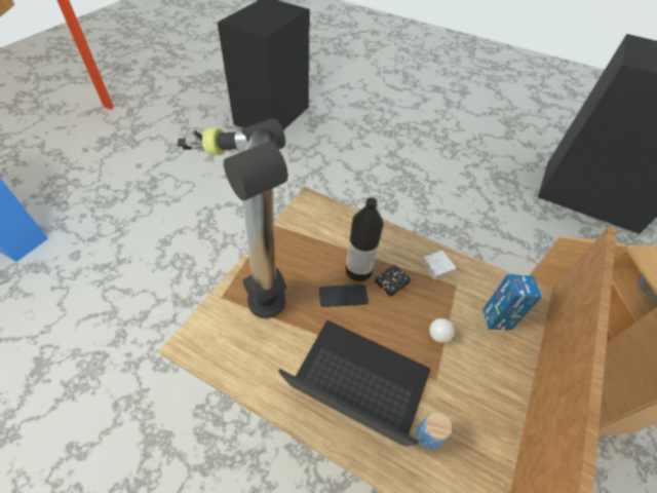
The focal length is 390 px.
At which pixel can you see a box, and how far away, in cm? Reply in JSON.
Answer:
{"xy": [438, 265], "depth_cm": 125.4}

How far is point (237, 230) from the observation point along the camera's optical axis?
8.363 feet

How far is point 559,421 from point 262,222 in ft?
2.449

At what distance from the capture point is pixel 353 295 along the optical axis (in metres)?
1.192

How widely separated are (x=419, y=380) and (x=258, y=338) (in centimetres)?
45.3

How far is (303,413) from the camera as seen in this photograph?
3.206 feet

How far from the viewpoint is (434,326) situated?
1.088 m

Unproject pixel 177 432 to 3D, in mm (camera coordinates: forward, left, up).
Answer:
(1773, 689, -847)

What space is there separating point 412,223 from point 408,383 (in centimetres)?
176.0

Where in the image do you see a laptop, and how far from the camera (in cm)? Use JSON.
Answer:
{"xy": [362, 381], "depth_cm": 102.2}

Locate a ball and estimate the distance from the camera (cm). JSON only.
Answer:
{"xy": [441, 331], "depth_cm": 107.2}

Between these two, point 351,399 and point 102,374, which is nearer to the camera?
point 351,399

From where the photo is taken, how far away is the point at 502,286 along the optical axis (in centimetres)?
107.3

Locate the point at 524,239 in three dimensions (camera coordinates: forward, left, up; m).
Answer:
(2.623, -1.316, 0.045)

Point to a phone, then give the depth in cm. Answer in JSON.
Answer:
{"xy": [343, 295], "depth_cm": 119.1}

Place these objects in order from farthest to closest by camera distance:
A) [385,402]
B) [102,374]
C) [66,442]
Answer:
[102,374], [66,442], [385,402]

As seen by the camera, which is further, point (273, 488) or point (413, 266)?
point (273, 488)

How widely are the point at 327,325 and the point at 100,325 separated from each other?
1567 mm

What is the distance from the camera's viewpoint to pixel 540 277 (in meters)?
1.837

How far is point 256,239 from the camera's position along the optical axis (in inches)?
34.14

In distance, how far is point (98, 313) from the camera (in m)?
2.126
